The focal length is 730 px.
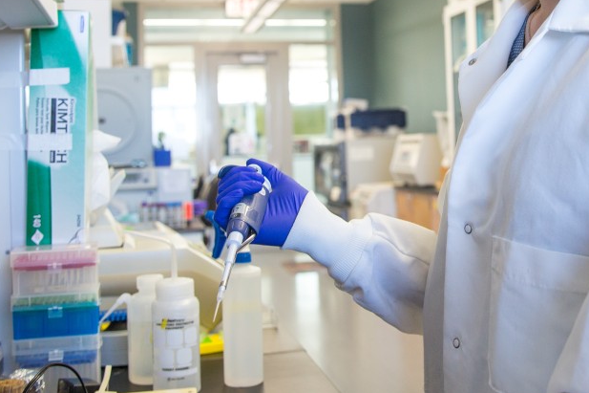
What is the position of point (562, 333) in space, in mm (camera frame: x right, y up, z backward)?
(275, -140, -743)

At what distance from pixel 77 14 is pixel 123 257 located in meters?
0.51

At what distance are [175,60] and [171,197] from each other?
5330mm

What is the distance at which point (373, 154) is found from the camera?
6.98 m

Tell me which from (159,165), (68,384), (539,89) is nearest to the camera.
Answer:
(539,89)

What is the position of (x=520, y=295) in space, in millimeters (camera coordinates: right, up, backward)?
(240, -105, -769)

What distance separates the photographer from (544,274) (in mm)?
749

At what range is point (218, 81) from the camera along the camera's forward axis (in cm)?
866

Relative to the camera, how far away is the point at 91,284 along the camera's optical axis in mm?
1330

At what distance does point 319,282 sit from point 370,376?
2349 mm

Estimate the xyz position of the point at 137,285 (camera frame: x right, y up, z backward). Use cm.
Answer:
(-29, -17, -143)

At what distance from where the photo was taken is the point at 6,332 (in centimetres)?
138

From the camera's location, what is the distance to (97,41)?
3.09 metres

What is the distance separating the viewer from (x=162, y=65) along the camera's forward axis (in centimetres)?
860

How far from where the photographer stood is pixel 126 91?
131 inches

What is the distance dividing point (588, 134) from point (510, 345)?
243 millimetres

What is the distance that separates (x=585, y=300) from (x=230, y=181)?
1.92ft

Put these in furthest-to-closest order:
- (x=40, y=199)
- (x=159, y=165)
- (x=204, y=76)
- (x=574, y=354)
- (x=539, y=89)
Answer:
(x=204, y=76) > (x=159, y=165) > (x=40, y=199) > (x=539, y=89) > (x=574, y=354)

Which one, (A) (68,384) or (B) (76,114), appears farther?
(B) (76,114)

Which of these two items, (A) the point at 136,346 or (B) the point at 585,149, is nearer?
(B) the point at 585,149

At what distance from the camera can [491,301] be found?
2.69ft

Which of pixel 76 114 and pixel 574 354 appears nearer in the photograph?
pixel 574 354

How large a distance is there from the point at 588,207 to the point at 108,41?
9.29 feet
